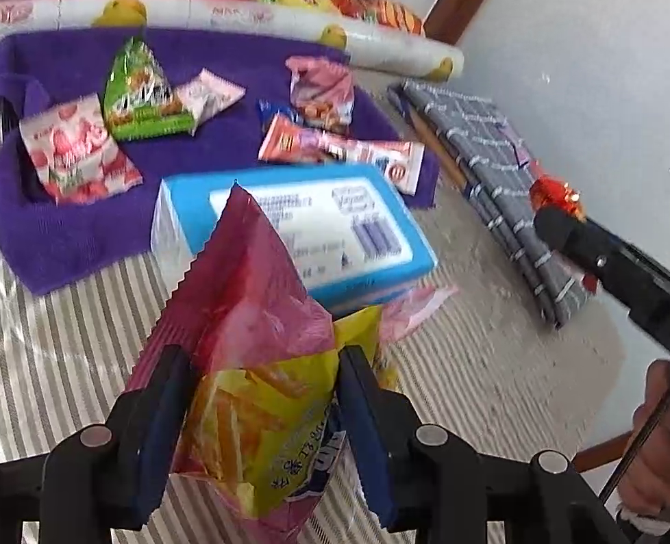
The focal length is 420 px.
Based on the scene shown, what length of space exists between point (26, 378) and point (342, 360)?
163 millimetres

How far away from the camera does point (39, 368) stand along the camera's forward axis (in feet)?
0.557

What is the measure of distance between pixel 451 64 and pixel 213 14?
42.0 centimetres

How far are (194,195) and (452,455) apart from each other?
0.574ft

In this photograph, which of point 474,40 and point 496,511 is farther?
point 474,40

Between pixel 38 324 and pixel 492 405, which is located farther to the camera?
pixel 492 405

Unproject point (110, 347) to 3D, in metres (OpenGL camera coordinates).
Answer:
(-0.116, -0.042, -0.196)

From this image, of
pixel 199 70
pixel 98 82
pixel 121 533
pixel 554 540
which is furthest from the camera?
pixel 199 70

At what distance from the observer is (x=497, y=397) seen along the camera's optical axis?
31.7 centimetres

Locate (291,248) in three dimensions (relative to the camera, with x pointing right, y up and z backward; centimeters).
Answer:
(-2.2, 1.2, -21.3)

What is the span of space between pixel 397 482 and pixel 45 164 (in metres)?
0.252

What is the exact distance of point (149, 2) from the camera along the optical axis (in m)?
0.292

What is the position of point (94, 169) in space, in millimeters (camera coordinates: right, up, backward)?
(-147, 63, -224)

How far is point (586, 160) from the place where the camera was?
2.058 feet

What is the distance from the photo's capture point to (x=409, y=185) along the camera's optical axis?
32.6cm

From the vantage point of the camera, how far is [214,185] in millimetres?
210

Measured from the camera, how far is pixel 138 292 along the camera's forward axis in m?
0.221

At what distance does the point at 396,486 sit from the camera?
71 mm

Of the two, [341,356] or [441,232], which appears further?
[441,232]

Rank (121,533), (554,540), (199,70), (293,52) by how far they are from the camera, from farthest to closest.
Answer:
1. (293,52)
2. (199,70)
3. (121,533)
4. (554,540)

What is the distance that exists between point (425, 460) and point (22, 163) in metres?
0.253

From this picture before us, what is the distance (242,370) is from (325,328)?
0.031 meters

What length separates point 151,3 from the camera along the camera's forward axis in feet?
0.965
